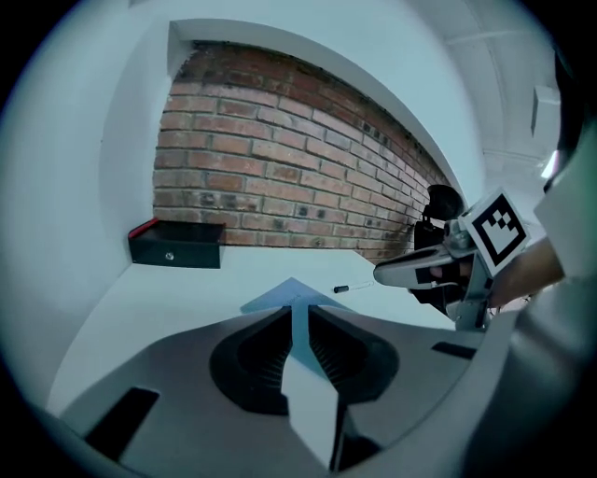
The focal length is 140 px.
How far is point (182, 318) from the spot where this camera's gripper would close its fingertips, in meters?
0.224

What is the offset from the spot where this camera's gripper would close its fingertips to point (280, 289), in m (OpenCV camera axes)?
(-0.054, 0.065, 0.195)

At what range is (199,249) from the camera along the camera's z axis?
0.941 ft

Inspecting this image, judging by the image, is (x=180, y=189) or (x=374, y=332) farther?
(x=180, y=189)

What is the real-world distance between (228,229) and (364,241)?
0.625 meters

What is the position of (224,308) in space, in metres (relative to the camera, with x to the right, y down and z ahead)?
(-0.137, 0.128, 0.220)

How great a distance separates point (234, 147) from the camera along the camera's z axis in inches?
14.07

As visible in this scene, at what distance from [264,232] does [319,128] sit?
42.2 cm

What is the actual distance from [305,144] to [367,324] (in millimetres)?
516

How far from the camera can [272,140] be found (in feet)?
1.279

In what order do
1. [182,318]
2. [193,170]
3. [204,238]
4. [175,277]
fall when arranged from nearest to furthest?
1. [182,318]
2. [175,277]
3. [204,238]
4. [193,170]

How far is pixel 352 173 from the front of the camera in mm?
535

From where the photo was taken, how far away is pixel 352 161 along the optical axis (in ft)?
1.690

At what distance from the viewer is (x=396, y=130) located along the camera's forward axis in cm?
54.2

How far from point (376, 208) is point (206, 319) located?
0.760m

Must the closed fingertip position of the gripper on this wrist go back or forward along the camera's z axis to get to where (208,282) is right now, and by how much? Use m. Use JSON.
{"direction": "forward", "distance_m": 0.159}

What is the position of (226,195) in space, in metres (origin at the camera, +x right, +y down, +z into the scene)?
(-0.229, -0.129, 0.396)

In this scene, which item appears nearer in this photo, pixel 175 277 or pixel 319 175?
pixel 175 277

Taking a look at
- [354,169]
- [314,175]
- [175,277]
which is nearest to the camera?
[175,277]

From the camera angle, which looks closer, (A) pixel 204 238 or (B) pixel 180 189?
(A) pixel 204 238

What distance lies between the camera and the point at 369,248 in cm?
73.3

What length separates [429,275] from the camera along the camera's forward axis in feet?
0.395

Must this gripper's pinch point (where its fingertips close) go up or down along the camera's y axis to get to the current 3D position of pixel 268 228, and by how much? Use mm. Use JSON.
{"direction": "up", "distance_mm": 86}

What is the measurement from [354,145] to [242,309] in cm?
65.5

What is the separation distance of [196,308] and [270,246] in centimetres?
33.4

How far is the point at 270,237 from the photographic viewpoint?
1.637 feet

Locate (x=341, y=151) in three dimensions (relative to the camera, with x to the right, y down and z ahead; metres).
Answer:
(0.159, -0.332, 0.486)
